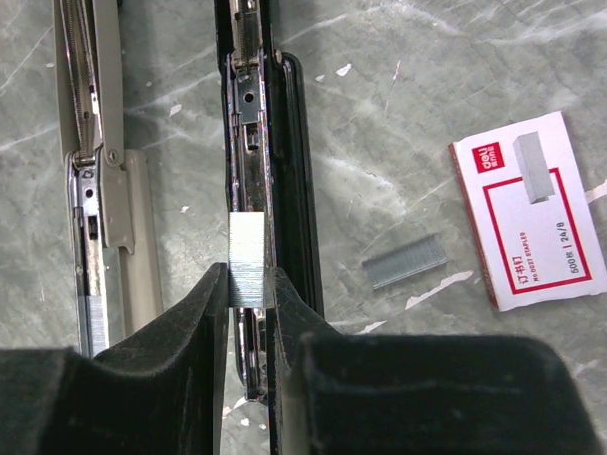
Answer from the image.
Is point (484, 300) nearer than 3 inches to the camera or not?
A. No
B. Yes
A
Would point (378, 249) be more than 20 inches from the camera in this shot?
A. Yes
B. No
B
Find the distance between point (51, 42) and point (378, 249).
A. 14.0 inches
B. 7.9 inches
B
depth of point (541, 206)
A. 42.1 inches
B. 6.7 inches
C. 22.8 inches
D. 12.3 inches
B
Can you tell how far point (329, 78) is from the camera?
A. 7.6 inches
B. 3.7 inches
A
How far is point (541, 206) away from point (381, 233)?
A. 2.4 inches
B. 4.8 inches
A
